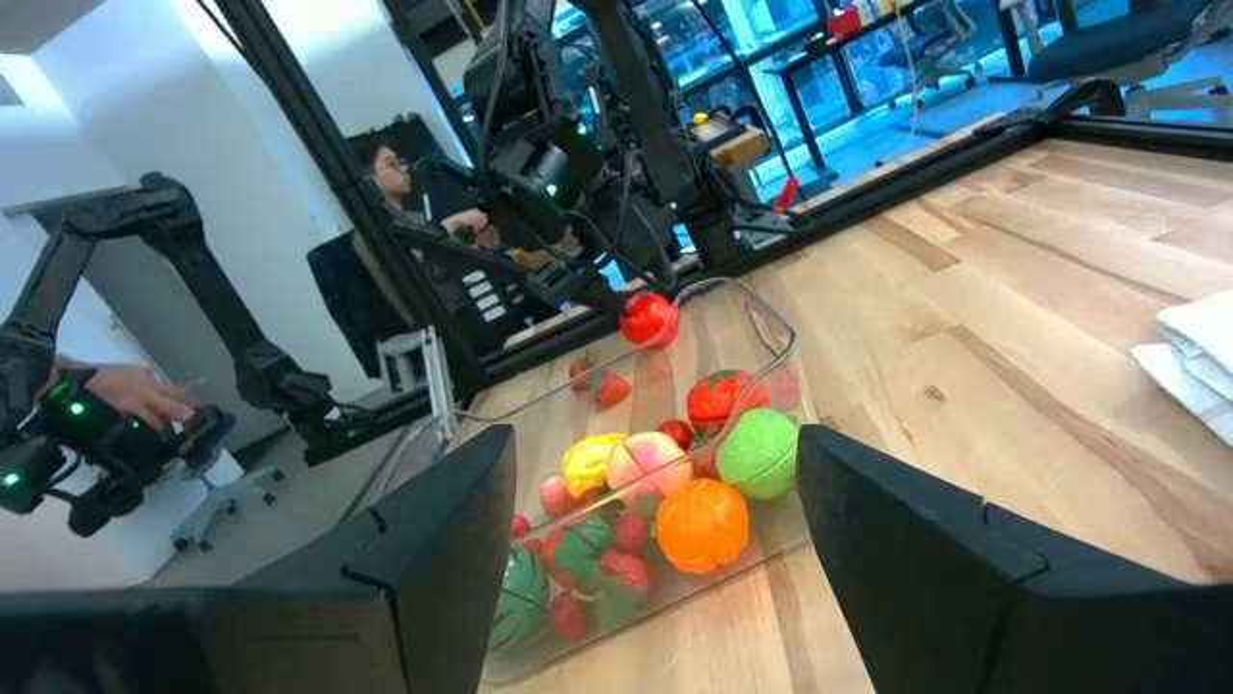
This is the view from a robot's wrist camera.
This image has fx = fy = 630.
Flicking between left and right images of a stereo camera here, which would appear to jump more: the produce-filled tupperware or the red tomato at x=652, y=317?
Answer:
the produce-filled tupperware
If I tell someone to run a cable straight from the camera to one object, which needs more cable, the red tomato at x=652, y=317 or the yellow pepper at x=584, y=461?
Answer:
the red tomato
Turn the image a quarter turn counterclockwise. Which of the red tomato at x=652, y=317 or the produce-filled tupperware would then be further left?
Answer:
the red tomato
